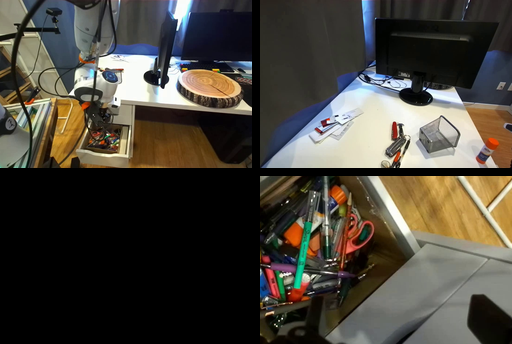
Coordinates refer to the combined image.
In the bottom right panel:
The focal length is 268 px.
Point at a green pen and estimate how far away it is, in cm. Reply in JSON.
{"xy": [303, 251], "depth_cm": 35.7}
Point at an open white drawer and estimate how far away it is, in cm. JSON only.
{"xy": [381, 197], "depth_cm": 34.9}
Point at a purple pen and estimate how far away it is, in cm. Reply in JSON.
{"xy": [283, 267], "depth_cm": 36.0}
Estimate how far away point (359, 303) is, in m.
0.383
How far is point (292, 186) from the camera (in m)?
0.356
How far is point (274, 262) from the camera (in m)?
0.360
